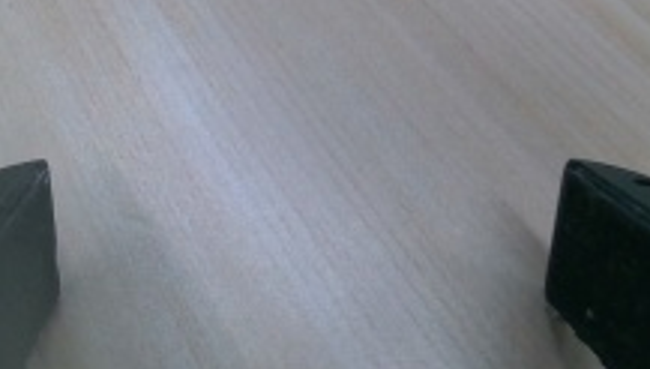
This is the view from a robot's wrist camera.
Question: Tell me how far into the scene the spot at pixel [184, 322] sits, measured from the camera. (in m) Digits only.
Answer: 0.100

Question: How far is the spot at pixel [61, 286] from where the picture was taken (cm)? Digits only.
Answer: 10.0

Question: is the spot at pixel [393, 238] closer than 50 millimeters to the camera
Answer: No

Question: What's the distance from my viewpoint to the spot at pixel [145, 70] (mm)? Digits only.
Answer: 121

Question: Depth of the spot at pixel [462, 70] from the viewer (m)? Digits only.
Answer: 0.127

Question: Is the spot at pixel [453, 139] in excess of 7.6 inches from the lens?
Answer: No

